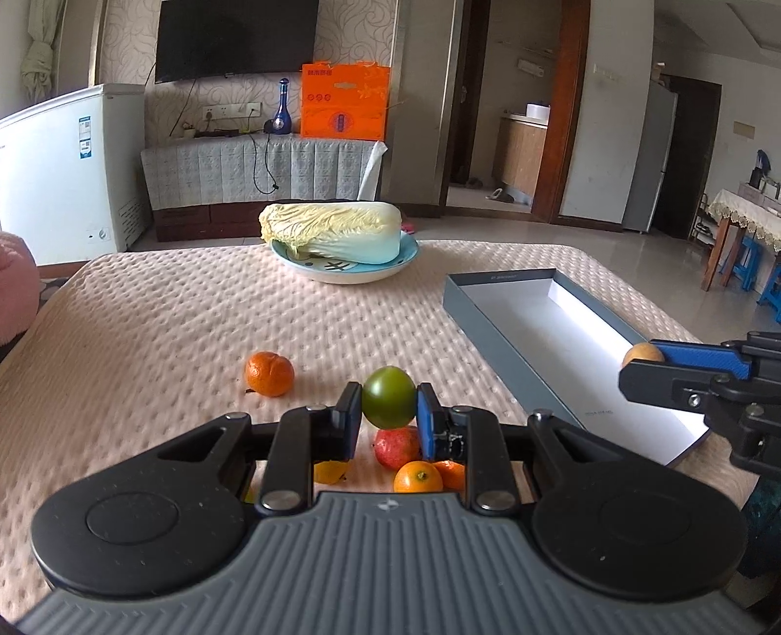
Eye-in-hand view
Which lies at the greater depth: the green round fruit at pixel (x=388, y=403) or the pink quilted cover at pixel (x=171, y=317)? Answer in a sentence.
Seen from the camera, of the green round fruit at pixel (x=388, y=403) and the pink quilted cover at pixel (x=171, y=317) the further one is the pink quilted cover.

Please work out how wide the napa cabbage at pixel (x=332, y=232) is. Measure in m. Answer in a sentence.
A grasp on the napa cabbage at pixel (x=332, y=232) requires a jaw opening of about 0.075 m.

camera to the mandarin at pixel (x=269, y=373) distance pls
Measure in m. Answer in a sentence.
Measured from the camera, the mandarin at pixel (x=269, y=373) is 0.272 m away.

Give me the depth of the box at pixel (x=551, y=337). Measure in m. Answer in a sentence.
The estimated depth of the box at pixel (x=551, y=337) from the camera is 0.394 m.

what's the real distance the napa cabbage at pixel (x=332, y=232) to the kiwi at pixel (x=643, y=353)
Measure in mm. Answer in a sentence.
The vector from the napa cabbage at pixel (x=332, y=232) to the kiwi at pixel (x=643, y=353) has a length of 398 mm.

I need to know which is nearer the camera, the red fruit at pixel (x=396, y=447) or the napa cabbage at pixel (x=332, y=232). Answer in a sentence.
Weighing the red fruit at pixel (x=396, y=447) against the napa cabbage at pixel (x=332, y=232) for camera distance, the nearer is the red fruit.

